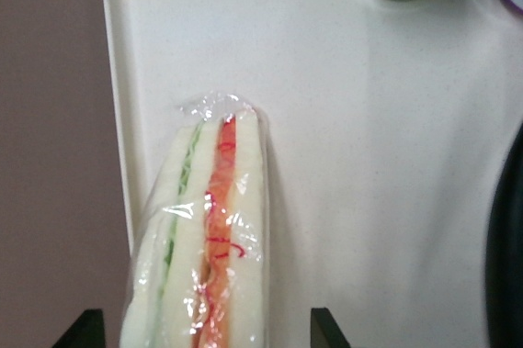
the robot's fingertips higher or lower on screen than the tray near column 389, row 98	lower
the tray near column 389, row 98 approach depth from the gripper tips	1.6 inches
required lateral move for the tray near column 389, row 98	right
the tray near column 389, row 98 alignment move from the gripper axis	right: 3.6 inches, up: 3.8 inches
